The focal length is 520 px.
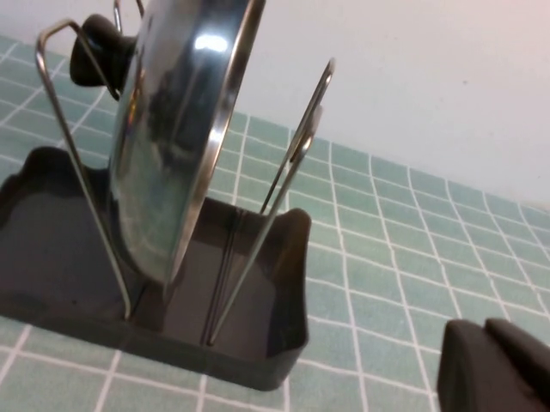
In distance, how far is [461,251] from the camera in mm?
547

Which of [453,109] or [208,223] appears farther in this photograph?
[453,109]

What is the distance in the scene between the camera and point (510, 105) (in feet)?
2.031

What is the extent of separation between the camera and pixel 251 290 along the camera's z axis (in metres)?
0.383

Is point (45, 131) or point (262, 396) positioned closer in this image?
point (262, 396)

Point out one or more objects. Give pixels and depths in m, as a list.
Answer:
- lid [172,130]: 0.189 m

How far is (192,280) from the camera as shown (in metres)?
0.370

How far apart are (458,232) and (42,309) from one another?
17.43 inches

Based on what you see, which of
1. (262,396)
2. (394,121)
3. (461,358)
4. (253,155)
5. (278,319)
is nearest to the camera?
(461,358)

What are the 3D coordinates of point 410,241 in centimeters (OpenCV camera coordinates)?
(13.8, 2.5, 52.7)

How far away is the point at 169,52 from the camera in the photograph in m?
0.186

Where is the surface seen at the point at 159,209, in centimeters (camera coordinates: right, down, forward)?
(-4.5, -0.3, 20.7)

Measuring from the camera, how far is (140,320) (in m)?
0.325

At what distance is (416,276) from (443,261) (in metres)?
0.055

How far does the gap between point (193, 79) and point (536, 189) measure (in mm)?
639

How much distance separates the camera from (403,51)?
575 mm

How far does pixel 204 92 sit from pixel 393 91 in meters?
0.465

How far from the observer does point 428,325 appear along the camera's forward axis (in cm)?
42.7
